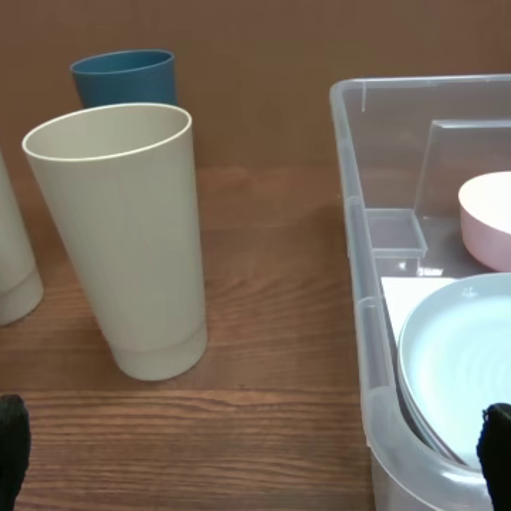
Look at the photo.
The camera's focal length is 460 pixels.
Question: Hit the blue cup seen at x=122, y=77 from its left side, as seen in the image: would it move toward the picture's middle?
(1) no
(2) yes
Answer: 2

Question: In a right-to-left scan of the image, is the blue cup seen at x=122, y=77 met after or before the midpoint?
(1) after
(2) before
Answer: 1

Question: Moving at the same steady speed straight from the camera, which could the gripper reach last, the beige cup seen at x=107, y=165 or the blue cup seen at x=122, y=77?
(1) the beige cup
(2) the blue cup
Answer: 2

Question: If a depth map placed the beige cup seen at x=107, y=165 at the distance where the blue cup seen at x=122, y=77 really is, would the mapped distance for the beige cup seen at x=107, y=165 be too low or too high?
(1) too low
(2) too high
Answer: 2

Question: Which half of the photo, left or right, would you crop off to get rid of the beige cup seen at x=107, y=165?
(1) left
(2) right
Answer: 1

